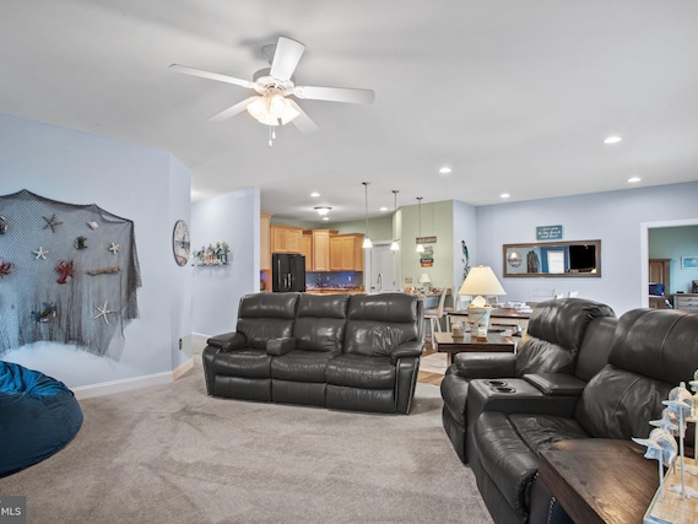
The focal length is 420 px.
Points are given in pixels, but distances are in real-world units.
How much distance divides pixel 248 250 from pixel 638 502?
6.16 m

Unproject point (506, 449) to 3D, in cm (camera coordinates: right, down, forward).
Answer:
(70, 84, 189)

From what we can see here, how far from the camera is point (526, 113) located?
3817 mm

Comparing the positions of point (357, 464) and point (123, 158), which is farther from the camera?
point (123, 158)

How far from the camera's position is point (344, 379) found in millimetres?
3683

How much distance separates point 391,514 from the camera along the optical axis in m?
2.11

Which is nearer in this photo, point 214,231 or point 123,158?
point 123,158

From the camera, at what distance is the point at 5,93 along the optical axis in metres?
3.24

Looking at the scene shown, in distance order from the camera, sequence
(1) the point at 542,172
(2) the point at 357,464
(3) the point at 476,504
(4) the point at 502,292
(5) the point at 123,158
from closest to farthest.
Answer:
(3) the point at 476,504 < (2) the point at 357,464 < (4) the point at 502,292 < (5) the point at 123,158 < (1) the point at 542,172

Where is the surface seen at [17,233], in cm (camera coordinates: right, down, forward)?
(-304, -26, 370)

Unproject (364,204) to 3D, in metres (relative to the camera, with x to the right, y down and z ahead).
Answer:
(0.32, -1.18, 8.56)

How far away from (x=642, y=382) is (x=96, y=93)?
4.09 metres

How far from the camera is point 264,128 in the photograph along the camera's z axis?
4131 mm

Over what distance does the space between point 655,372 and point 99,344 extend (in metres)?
4.58

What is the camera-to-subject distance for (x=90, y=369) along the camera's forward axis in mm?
4133

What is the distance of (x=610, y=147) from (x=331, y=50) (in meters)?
3.79

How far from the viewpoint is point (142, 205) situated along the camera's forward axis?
4683 mm

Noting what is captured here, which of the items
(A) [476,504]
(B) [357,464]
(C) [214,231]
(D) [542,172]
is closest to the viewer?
(A) [476,504]

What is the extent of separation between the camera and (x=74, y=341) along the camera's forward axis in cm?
401

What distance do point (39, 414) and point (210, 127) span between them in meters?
2.79

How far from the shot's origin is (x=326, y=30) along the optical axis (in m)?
2.44

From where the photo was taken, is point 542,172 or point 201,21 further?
point 542,172

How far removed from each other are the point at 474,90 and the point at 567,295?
5.36 metres
